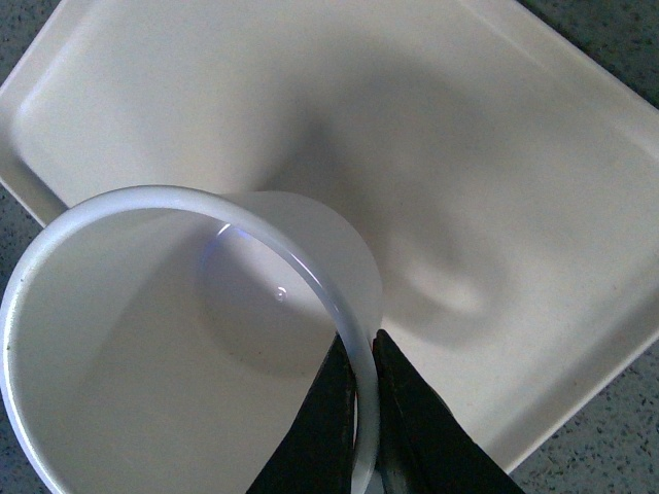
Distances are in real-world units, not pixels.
distance point (505,384) to point (208,274) ... 5.2 inches
point (600,71) camera depth ... 6.2 inches
point (458,369) distance from lens ... 6.8 inches
